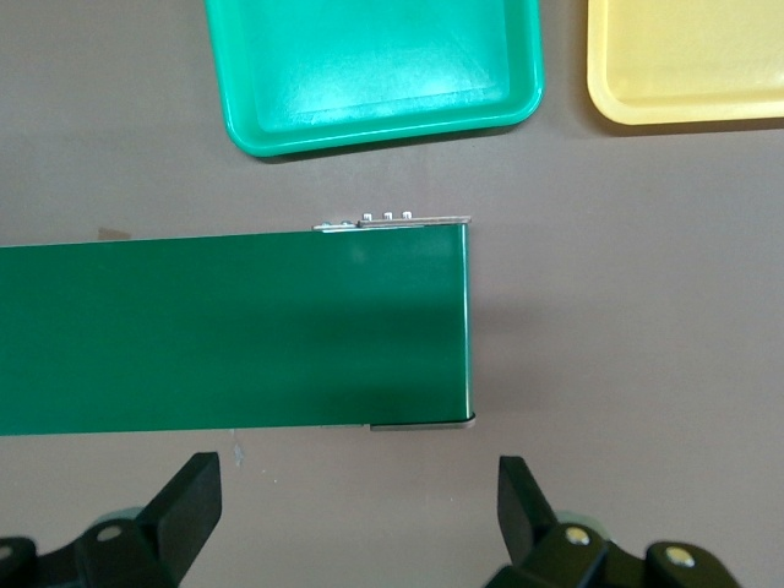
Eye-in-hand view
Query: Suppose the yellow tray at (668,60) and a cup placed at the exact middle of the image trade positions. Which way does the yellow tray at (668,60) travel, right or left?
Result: left
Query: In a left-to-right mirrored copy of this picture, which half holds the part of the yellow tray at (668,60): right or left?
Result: left
